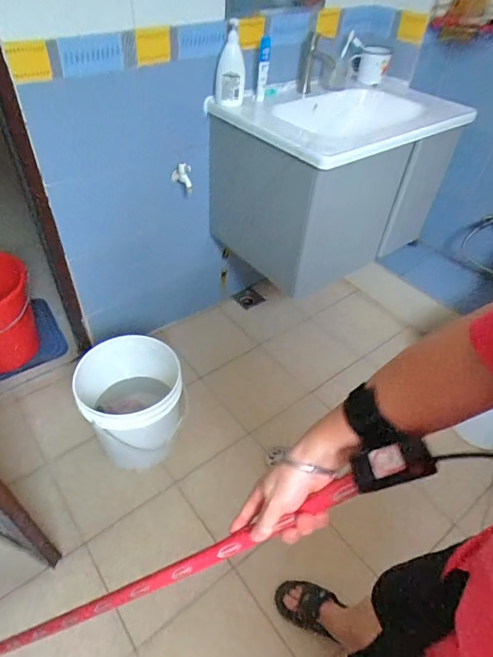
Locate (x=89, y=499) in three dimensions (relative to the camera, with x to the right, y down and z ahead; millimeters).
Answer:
(-482, 522, 1266)

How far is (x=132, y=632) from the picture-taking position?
1.025 metres

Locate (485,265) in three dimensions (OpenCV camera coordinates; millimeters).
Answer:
(1027, -273, 1852)

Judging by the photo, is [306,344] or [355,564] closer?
[355,564]

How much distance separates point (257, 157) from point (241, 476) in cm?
100.7

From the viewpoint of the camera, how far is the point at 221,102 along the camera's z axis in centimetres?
121.8

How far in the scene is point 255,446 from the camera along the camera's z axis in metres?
1.383

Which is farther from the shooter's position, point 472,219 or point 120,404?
point 472,219

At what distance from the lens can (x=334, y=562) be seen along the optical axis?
116.3cm

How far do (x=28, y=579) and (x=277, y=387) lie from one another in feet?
3.204

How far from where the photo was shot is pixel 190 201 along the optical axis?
5.439 ft

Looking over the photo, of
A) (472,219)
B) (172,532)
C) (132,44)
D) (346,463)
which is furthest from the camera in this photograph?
(472,219)

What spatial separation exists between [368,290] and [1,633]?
5.736 feet

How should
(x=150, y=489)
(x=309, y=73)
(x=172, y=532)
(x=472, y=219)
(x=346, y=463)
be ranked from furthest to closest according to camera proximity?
(x=472, y=219), (x=309, y=73), (x=150, y=489), (x=172, y=532), (x=346, y=463)

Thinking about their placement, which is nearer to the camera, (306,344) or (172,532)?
(172,532)

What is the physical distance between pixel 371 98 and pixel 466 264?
810mm

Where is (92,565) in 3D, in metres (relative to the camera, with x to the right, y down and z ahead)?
(-0.417, 0.637, 1.118)

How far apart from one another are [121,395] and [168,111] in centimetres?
91.4

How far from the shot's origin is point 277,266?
1824mm

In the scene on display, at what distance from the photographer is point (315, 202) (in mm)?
1539

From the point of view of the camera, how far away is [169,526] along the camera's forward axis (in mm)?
1176

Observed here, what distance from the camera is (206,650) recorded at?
3.371ft

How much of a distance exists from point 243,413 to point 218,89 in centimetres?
106.2
